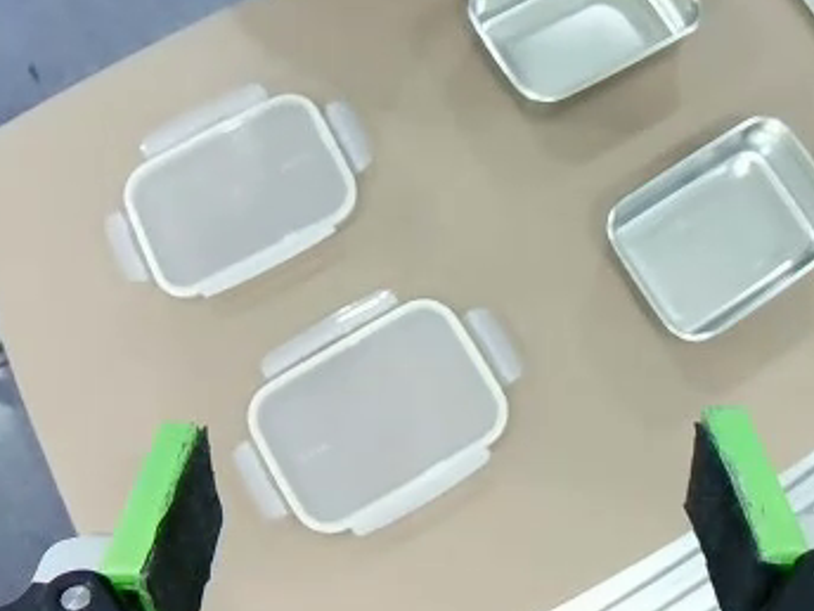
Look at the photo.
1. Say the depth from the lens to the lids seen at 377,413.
66.2 cm.
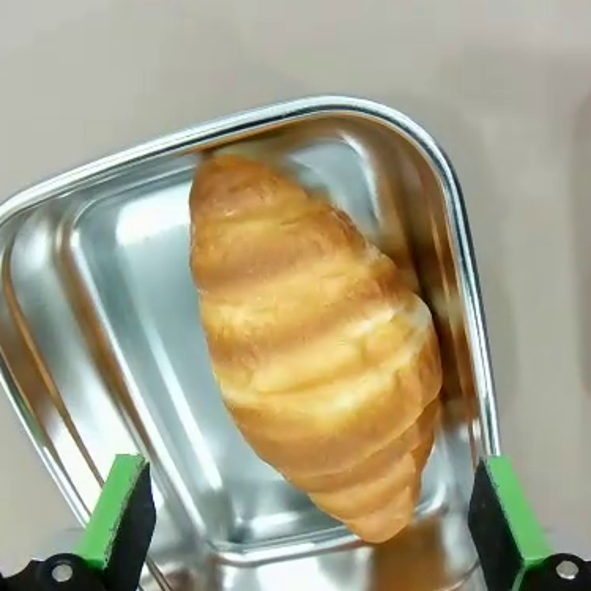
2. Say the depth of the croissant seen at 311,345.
15.3 cm.
